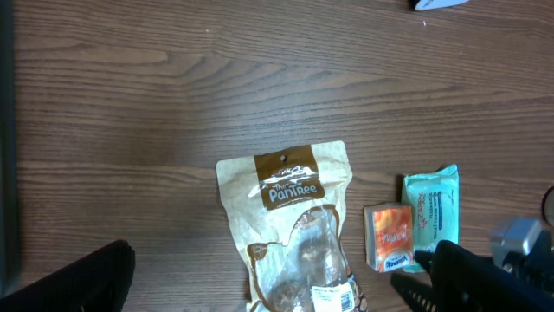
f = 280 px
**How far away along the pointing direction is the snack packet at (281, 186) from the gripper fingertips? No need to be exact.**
19 centimetres.

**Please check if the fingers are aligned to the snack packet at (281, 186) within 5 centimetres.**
Nope.

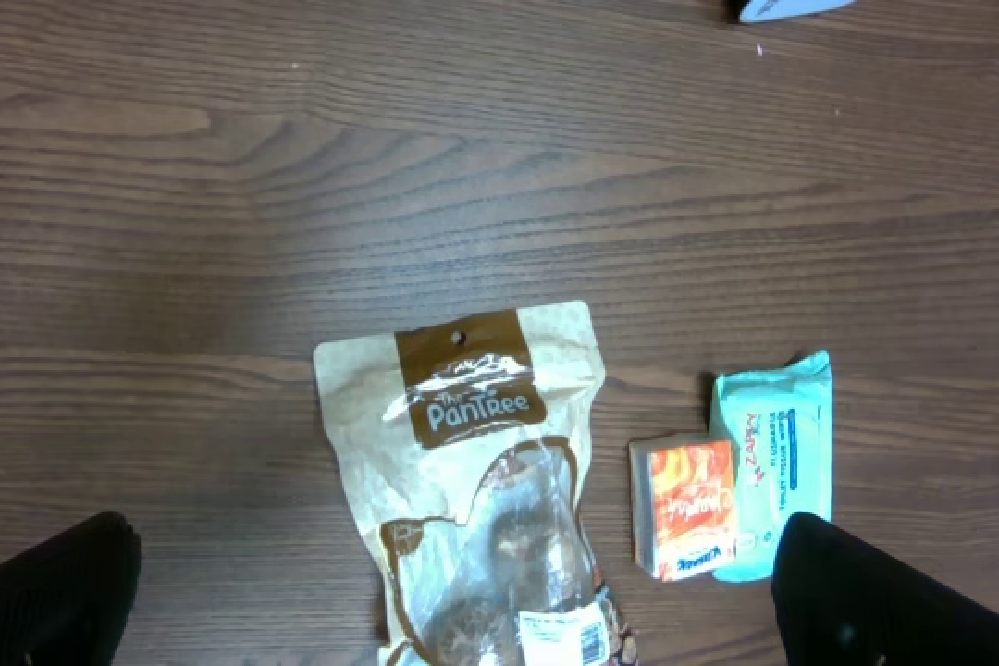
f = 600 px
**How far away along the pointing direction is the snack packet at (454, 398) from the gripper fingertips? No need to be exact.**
19 centimetres.

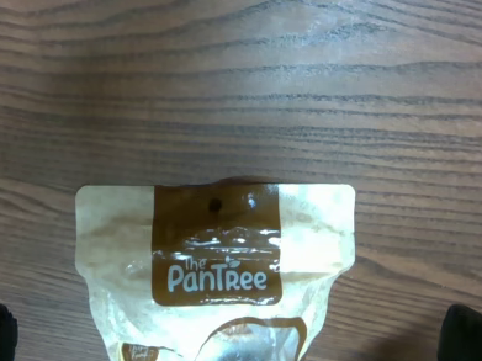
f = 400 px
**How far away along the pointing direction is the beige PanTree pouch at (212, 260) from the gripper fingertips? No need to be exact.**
10 centimetres.

